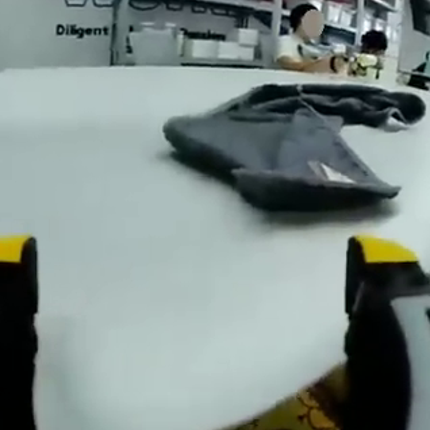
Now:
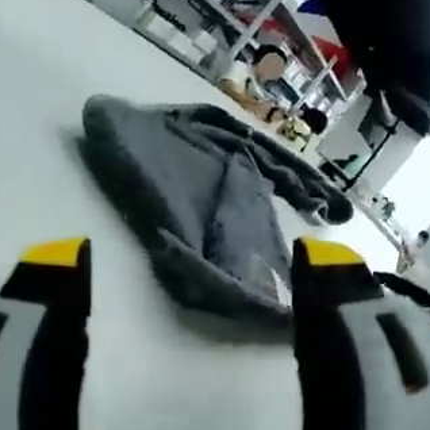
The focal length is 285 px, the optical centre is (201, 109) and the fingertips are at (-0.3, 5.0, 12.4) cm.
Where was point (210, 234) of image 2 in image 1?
[273, 162]
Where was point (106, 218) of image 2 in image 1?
[202, 184]
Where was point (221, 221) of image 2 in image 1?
[282, 154]
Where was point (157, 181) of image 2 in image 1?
[225, 150]
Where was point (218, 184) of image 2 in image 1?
[282, 134]
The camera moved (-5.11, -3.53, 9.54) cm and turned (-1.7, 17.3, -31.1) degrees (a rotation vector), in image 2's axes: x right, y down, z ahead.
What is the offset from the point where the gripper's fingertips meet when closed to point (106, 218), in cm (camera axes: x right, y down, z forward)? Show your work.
In image 1: (202, 184)
Lens distortion: too large to triangulate
Depth: about 16.6 cm
Right of the camera: about -6.1 cm
Down from the camera: about 7.0 cm
From the fingertips = (right, down, depth) - fingertips = (-6.1, 7.0, 16.6) - (-0.3, 5.0, 12.4) = (-5.8, 2.0, 4.2) cm
Would closing now pinch that exact spot? no
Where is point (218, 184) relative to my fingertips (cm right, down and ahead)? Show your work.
In image 1: (282, 134)
Lens distortion: small
With the camera's turn undone = (282, 134) rotated by (1.7, -17.3, 31.1) degrees = (176, 140)
Parallax in y = 140 - 184 = -44 px
Pixels from centre = 140 - 109 = 31 px
Depth = (focal length * move down - pixels from centre * move ahead) / parallax = (285 * (-3.53) - 31 * 9.54) / (-44) = (-1006.05 - 295.74) / (-44) = -1301.79 / (-44) = 29.6 cm
Right of the camera: about 1.8 cm
Down from the camera: about 7.9 cm
From the fingertips = (right, down, depth) - fingertips = (1.8, 7.9, 29.6) - (-0.3, 5.0, 12.4) = (2.1, 2.9, 17.2) cm
Would closing now pinch that exact spot? no
